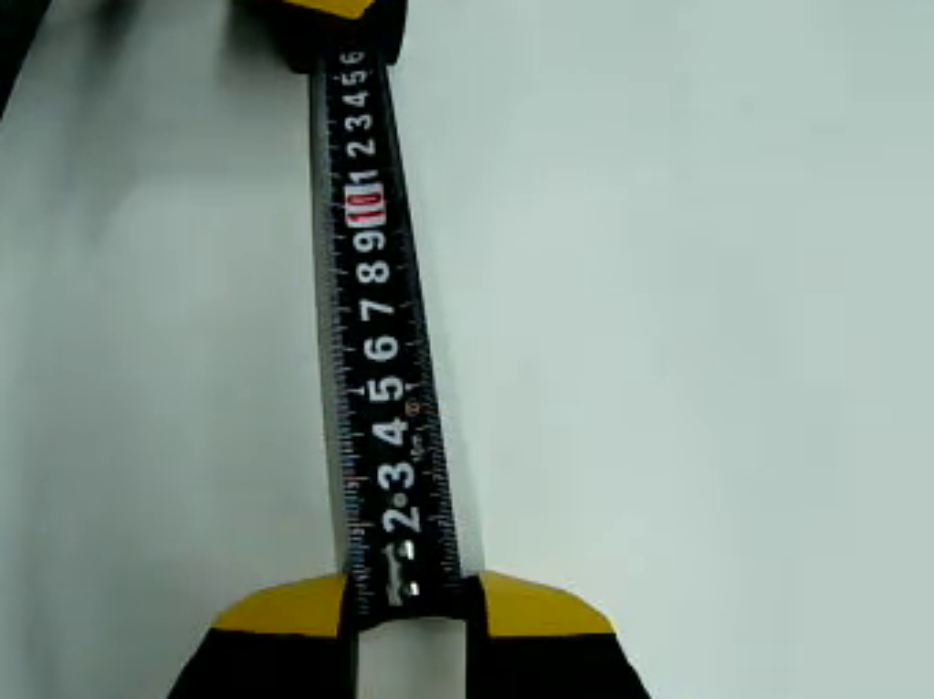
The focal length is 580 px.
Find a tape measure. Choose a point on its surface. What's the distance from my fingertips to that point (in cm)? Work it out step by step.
Where the fingertips would meet: at (430, 550), depth: about 12.5 cm
Tape measure: at (382, 398), depth: about 12.6 cm
Ahead = object depth - fingertip depth = 12.6 - 12.5 = 0.1 cm
Right of the fingertips: about -1.1 cm
Down from the fingertips: about -3.7 cm
Straight-line distance = sqrt(ahead^2 + right^2 + down^2) = sqrt(0.1^2 + (-1.1)^2 + (-3.7)^2) = 3.9 cm
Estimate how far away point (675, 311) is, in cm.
14.7
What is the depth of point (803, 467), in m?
0.129
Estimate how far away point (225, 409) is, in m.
0.141
